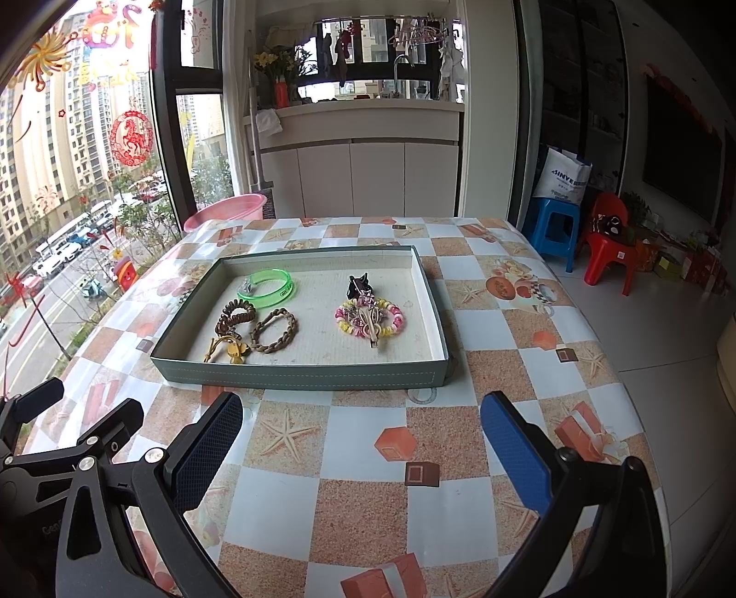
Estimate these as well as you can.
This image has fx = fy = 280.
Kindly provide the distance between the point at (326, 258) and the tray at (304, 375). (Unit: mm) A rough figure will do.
Approx. 207 mm
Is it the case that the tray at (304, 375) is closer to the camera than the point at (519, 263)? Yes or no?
Yes
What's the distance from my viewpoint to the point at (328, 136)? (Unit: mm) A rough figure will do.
Approx. 1260 mm
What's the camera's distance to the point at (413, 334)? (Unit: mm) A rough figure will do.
Approx. 292 mm
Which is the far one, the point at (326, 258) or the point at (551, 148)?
The point at (551, 148)
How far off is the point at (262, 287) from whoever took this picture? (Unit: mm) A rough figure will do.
Approx. 374 mm
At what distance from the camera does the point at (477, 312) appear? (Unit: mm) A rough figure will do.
Approx. 316 mm
